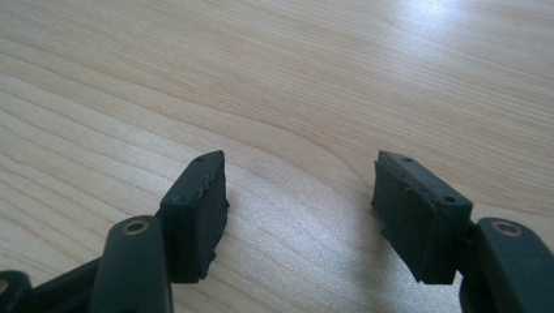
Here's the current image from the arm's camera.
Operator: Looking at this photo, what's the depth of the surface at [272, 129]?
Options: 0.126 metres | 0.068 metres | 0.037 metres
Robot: 0.126 metres
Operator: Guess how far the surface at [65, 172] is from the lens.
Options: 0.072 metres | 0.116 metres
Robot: 0.116 metres
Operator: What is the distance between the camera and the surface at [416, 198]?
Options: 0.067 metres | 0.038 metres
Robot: 0.067 metres
